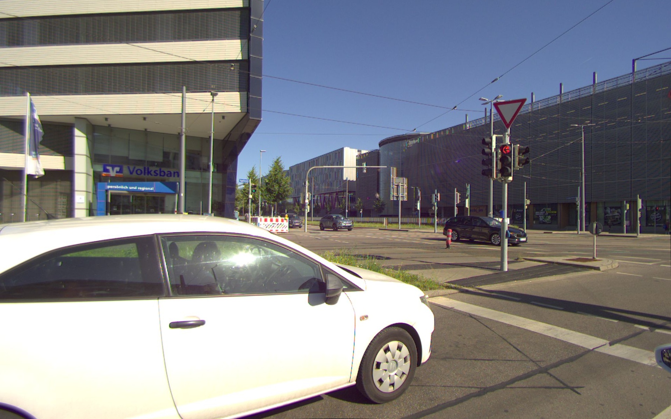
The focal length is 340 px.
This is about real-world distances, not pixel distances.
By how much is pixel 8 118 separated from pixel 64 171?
16.9ft

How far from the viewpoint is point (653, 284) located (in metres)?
7.30

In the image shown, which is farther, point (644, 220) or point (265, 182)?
point (644, 220)

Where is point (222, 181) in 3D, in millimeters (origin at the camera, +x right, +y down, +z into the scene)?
(-10944, -2793, 32483)

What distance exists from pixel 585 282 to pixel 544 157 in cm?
6658

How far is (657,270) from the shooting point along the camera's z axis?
9038mm

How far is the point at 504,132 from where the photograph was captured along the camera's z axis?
908 centimetres

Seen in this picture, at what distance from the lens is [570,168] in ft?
198

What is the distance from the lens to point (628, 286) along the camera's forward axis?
7138mm

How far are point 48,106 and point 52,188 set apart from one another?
6732mm

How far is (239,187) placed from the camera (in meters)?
44.9

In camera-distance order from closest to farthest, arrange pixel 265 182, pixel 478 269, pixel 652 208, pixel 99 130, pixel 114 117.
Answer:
1. pixel 478 269
2. pixel 114 117
3. pixel 99 130
4. pixel 265 182
5. pixel 652 208

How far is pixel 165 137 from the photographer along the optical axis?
31.7 m

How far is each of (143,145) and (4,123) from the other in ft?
31.7

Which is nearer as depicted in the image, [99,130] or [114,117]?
[114,117]

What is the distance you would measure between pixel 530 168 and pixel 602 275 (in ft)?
219

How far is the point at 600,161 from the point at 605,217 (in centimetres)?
899

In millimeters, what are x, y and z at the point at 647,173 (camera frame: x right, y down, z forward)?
(45523, -5514, 50585)

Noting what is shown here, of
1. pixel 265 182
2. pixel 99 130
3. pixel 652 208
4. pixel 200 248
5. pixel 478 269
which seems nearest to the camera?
pixel 200 248

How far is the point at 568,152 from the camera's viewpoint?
60482mm

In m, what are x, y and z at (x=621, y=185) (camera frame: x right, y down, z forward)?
(44.03, -3.96, 53.43)

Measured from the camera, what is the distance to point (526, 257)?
1100cm
